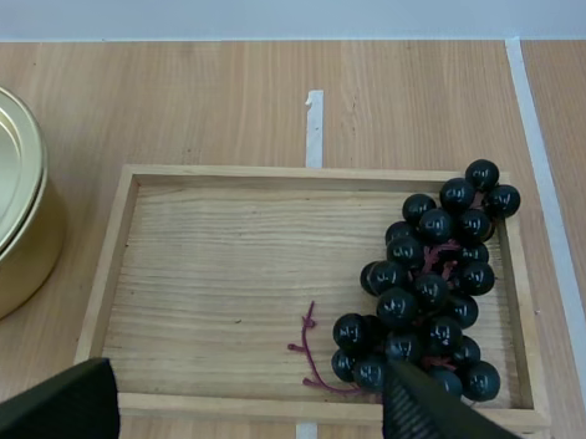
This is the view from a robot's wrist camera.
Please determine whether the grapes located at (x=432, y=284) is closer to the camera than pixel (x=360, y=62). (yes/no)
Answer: Yes.
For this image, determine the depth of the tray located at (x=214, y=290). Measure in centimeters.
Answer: 30 cm.
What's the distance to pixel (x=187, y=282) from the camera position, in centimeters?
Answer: 31 cm.
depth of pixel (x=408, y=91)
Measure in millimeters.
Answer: 385 mm.
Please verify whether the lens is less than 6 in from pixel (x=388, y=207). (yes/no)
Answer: No.
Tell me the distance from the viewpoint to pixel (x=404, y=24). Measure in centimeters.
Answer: 40 cm.
